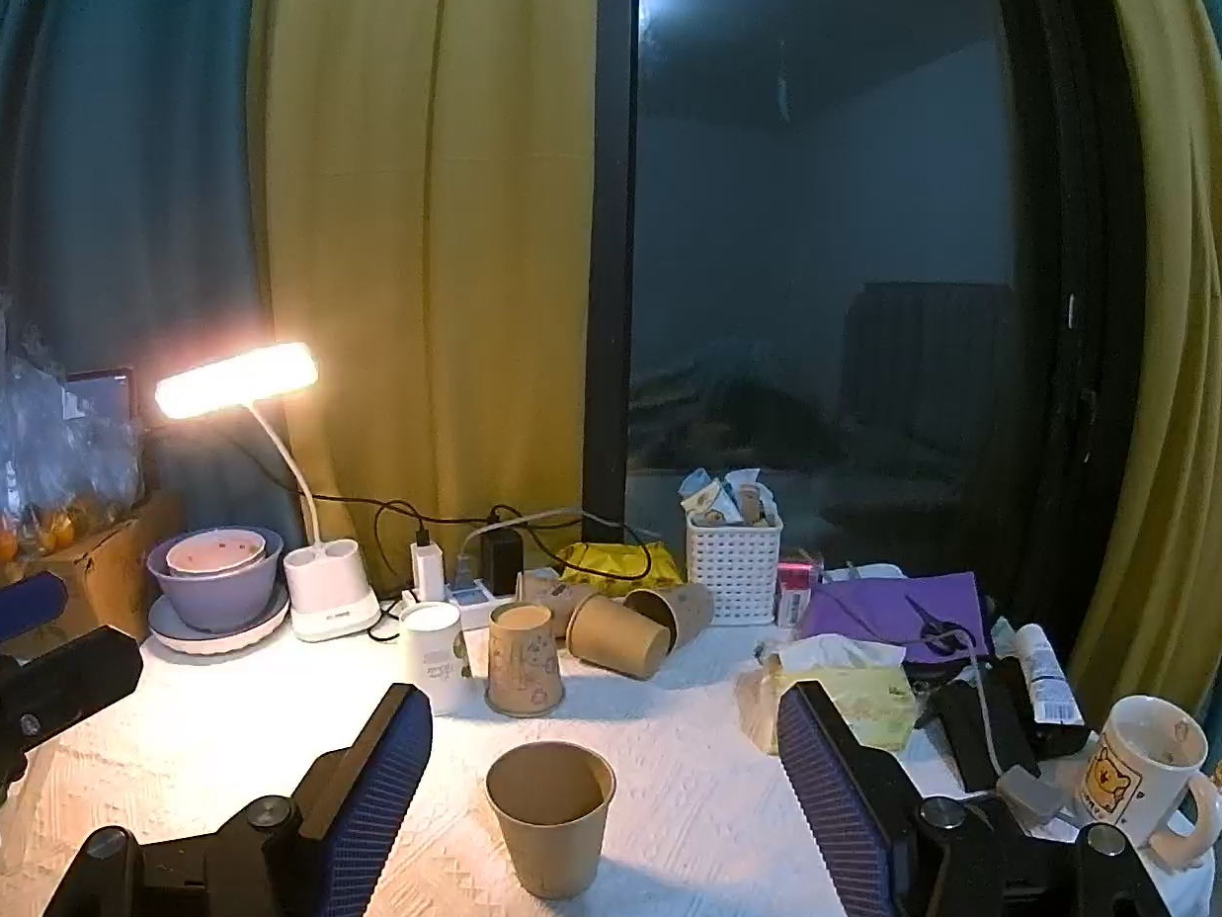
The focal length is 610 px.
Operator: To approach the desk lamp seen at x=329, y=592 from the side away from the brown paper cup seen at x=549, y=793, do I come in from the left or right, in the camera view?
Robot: left
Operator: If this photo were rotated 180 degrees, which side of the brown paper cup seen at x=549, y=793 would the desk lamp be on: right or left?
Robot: right
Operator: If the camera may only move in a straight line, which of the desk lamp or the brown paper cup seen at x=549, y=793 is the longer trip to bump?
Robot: the desk lamp
